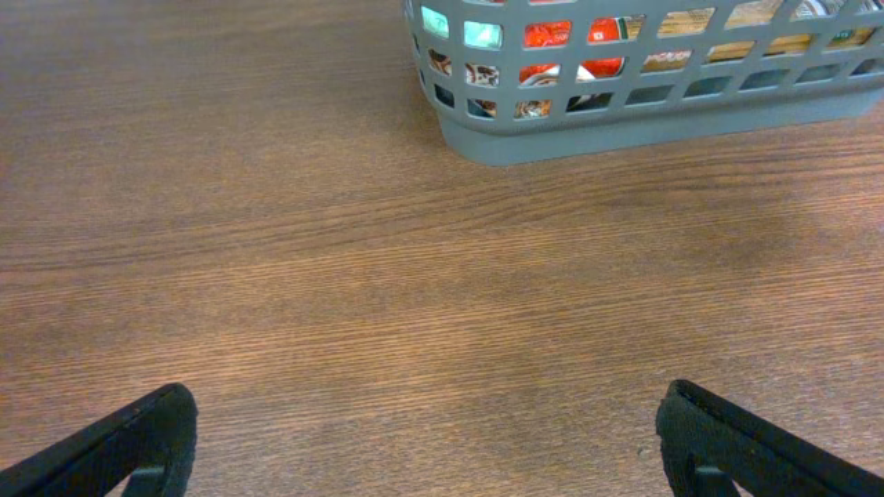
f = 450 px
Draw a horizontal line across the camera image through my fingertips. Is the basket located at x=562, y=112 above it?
yes
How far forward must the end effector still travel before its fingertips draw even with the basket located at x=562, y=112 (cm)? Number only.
19.7
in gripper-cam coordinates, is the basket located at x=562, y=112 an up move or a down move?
up
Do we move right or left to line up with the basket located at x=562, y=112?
right
